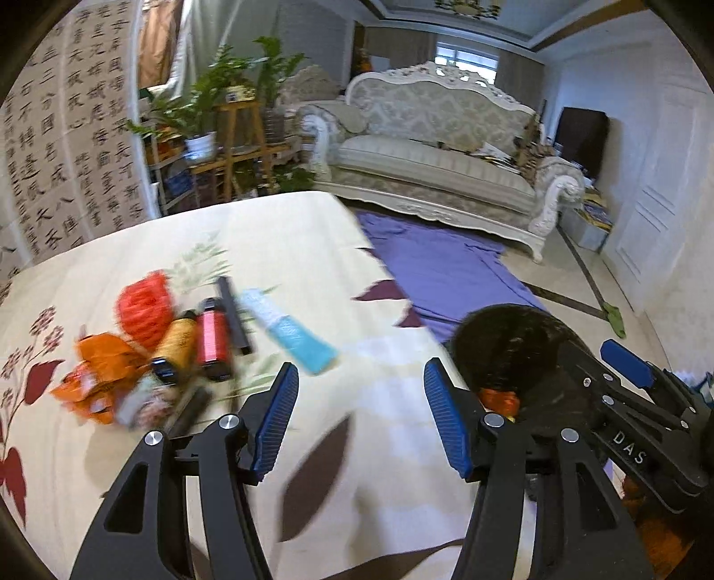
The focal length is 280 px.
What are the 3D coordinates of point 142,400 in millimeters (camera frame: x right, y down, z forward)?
(-150, 69, 134)

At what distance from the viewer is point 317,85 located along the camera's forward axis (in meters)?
2.755

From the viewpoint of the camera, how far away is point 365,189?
1613 millimetres

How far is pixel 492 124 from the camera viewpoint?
5.224ft

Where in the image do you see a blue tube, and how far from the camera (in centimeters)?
[292, 333], 19.6 centimeters

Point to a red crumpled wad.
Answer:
(145,307)

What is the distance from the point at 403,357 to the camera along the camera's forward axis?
197 mm

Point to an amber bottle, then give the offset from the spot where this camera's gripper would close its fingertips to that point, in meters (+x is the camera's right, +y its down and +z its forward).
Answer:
[176, 343], offset (-0.122, -0.006, 0.020)

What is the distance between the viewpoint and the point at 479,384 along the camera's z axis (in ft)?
1.370

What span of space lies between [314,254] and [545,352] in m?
0.370

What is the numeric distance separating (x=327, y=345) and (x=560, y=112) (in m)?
4.767

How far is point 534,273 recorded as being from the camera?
1.447 meters

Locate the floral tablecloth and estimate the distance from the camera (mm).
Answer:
(312, 249), 291 mm

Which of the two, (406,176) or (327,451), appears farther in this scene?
(406,176)

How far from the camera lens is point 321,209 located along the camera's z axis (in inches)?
14.42

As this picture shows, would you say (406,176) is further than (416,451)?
Yes

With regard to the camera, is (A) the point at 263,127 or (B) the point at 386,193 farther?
(B) the point at 386,193

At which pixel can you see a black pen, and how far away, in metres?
(234, 319), 0.201 metres

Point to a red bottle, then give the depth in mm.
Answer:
(213, 338), 170 mm

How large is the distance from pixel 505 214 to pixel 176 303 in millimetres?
1696

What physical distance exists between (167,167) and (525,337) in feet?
5.470

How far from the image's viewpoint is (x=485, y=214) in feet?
4.860

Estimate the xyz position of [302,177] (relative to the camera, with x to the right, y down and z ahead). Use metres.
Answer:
(-0.348, -0.732, 1.500)
